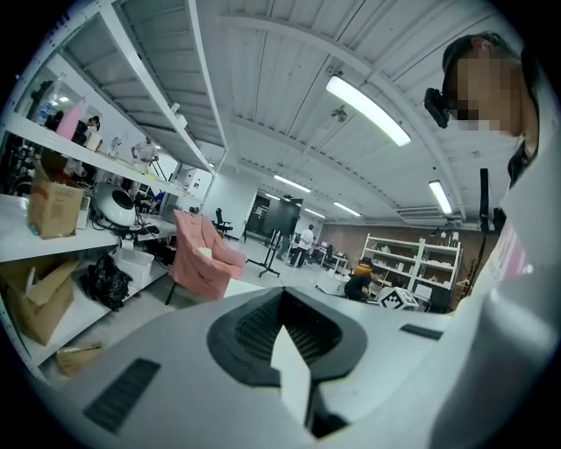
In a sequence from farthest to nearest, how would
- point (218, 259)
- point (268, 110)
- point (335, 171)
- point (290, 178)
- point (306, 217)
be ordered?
point (306, 217) > point (290, 178) > point (335, 171) > point (268, 110) > point (218, 259)

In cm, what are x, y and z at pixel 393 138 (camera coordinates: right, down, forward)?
(134.0, -104.4, 114.8)

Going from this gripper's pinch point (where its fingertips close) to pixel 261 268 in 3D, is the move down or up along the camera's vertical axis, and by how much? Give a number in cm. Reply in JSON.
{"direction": "down", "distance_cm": 98.7}

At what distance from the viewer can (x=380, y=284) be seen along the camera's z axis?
10.838ft

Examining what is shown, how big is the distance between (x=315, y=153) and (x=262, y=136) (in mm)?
1164

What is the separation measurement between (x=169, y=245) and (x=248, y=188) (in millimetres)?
3890

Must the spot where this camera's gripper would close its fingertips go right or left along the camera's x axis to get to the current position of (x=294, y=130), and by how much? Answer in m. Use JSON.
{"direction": "right", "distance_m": 0.217}

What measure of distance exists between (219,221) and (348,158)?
175.01 inches

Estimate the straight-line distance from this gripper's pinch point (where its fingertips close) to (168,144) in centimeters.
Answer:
163.1

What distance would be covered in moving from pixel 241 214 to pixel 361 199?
14.376 feet

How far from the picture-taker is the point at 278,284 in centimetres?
241.5

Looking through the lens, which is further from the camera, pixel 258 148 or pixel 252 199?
pixel 252 199

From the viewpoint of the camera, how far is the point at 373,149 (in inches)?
74.46

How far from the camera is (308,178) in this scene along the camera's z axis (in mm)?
4025

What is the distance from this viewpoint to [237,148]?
340.8 centimetres

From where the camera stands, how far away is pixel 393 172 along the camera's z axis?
2.172 metres

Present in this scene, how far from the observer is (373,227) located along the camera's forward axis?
14.402ft

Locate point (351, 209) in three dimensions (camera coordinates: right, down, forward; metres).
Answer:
(2.498, -0.540, 4.416)

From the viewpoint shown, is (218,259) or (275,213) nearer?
(218,259)

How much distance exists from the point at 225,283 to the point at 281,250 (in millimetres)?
3786

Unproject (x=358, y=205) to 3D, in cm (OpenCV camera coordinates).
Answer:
(278.5, -68.2, 445.9)

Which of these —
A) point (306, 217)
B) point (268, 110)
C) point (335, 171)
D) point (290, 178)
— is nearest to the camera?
point (268, 110)

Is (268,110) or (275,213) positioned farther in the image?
(275,213)

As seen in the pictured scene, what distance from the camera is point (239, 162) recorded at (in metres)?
4.079

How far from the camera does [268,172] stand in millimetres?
4328

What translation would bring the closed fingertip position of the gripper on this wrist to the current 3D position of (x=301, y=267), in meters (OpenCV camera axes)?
(0.640, 1.434, 4.314)

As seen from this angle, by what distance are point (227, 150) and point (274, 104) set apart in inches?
43.82
